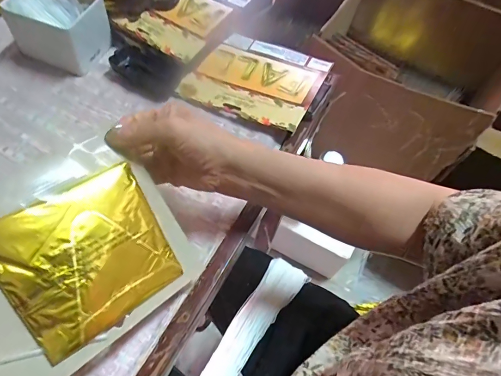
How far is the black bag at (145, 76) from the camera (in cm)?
53.2
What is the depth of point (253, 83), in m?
0.517
